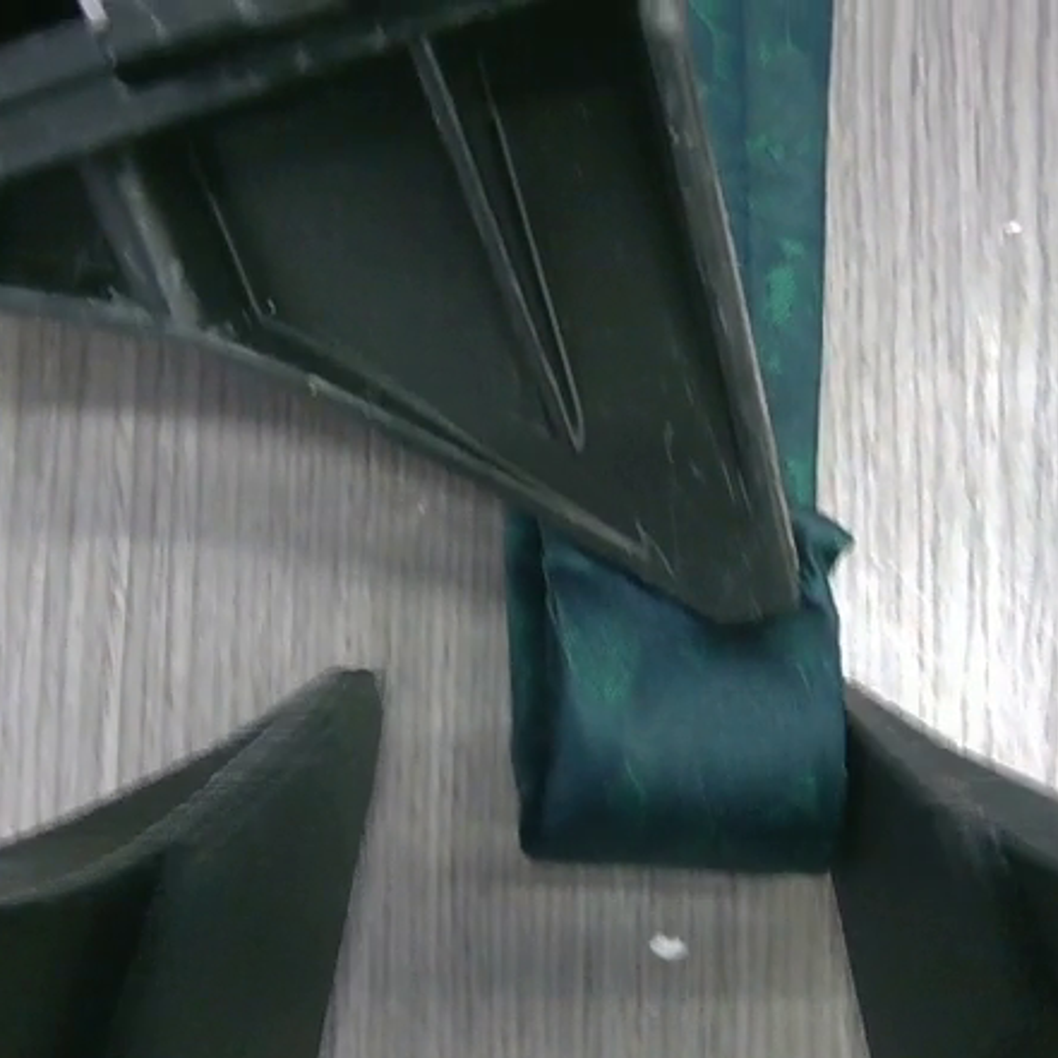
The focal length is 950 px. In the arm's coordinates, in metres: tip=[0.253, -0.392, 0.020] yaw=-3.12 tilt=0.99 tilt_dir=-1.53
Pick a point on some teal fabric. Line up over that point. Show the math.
Teal fabric: at (677, 742)
Going straight down, the gripper lands at: (592, 696)
Gap right in the picture: about 0.012 m
Gap up in the picture: about -0.005 m
Picture right, in the arm's axes = (cos(yaw), sin(yaw)) = (cos(-3.12), sin(-3.12)) = (-1.000, -0.022)
Picture up, in the arm's axes = (-sin(yaw), cos(yaw)) = (0.022, -1.000)
Move = gap right * picture right + gap up * picture up = 0.012 * (-1.000, -0.022) + (-0.005) * (0.022, -1.000) = (-0.012, 0.005) m
Target = tip + move = (0.253, -0.392) + (-0.012, 0.005) = (0.241, -0.387) m
Distance to move = sqrt((-0.012)^2 + 0.005^2) = 0.013 m
Lined up to begin with (within 0.02 m)? 0.013 < 0.02, so yes
